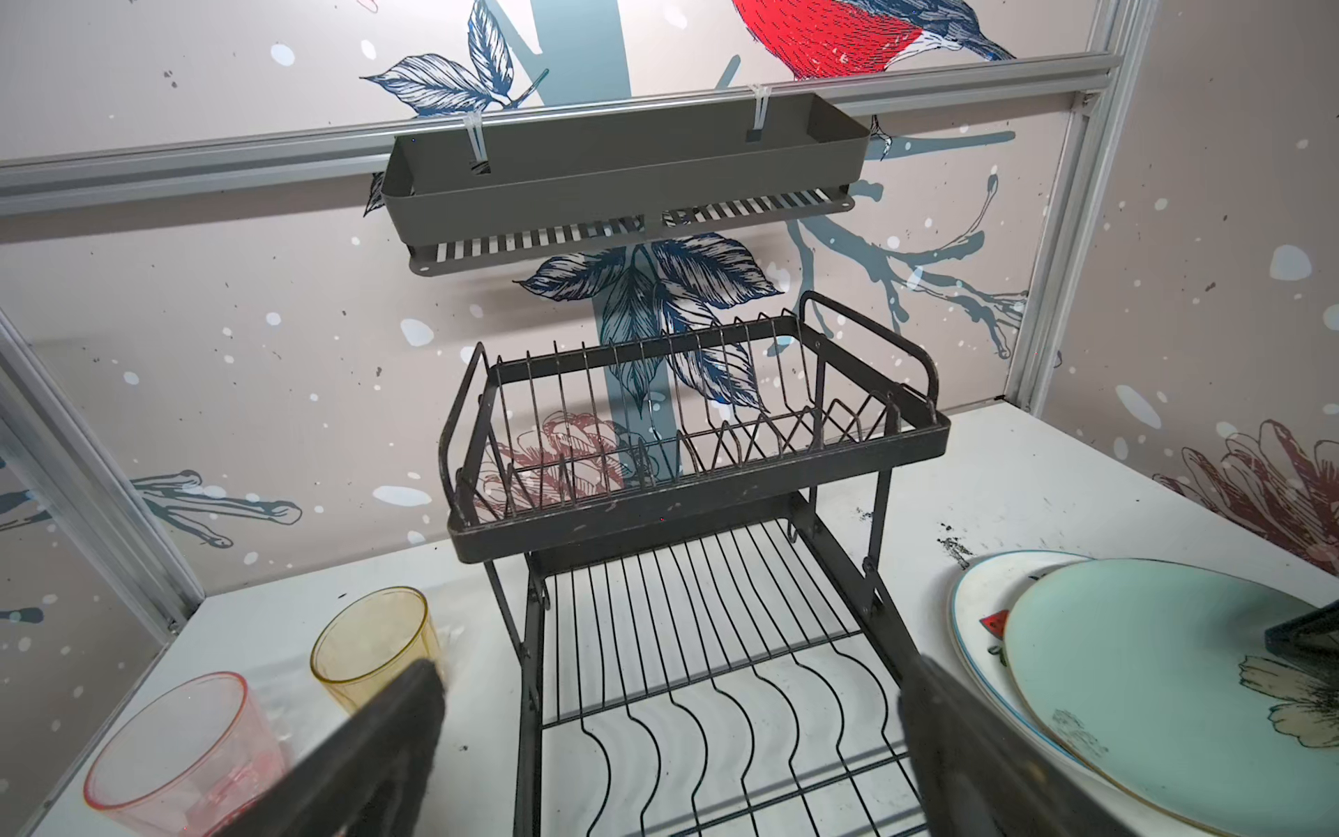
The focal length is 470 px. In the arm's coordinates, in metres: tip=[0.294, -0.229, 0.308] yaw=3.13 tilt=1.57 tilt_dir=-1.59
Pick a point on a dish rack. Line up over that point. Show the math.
Dish rack: pixel (713, 646)
Where the gripper would land: below the picture
Offset right in the picture ≈ 0.024 m
Offset up in the picture ≈ 0.217 m
Picture right, in the arm's axes = (cos(yaw), sin(yaw)) = (cos(3.13), sin(3.13)) = (-1.000, 0.012)
Picture up, in the arm's axes = (-sin(yaw), cos(yaw)) = (-0.012, -1.000)
Move = offset right × picture right + offset up × picture up = 0.024 × (-1.000, 0.012) + 0.217 × (-0.012, -1.000) = (-0.027, -0.217) m
Goal = tip + move = (0.294, -0.229) + (-0.027, -0.217) = (0.267, -0.446) m
Length of the move = √((-0.027)² + (-0.217)²) = 0.219 m
Lined up before the move (within 0.02 m)? 0.219 ≥ 0.02, so no
